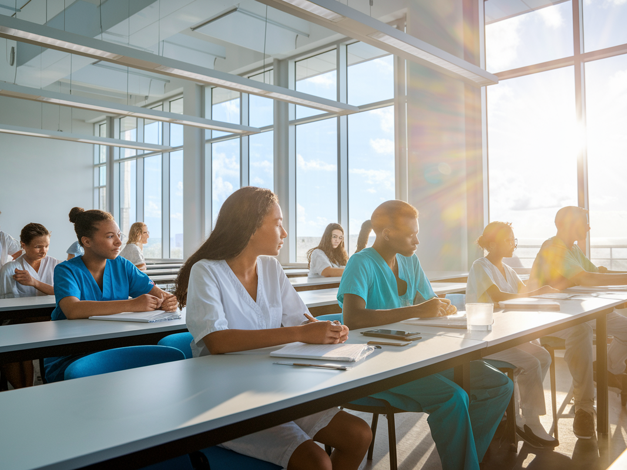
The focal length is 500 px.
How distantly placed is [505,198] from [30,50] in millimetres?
6880

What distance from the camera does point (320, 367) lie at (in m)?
1.26

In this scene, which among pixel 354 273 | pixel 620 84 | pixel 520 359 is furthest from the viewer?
pixel 620 84

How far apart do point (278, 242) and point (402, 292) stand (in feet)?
2.51

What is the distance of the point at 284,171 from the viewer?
759 cm

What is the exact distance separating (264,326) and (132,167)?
10044 mm

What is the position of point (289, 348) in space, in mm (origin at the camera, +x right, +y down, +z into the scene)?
(-68, 328, 1441)

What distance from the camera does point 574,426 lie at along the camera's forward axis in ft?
8.59

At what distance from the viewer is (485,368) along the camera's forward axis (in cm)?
200

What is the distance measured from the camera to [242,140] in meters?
8.32

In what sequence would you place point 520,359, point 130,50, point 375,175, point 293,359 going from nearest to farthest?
point 293,359, point 520,359, point 130,50, point 375,175

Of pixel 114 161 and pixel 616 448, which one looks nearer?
pixel 616 448

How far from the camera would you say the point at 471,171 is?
5562 millimetres

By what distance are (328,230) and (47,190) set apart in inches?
343

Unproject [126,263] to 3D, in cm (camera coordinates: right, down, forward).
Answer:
(-97, 15, 257)

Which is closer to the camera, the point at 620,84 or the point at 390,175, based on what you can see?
the point at 620,84

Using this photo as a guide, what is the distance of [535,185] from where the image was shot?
5200mm

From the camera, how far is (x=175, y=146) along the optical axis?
9472mm

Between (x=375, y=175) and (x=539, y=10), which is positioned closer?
(x=539, y=10)

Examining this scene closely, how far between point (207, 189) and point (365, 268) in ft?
24.0

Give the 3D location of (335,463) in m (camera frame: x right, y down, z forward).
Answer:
(0.06, 0.61, 1.34)

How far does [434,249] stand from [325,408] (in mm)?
4823

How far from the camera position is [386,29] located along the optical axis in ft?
10.7
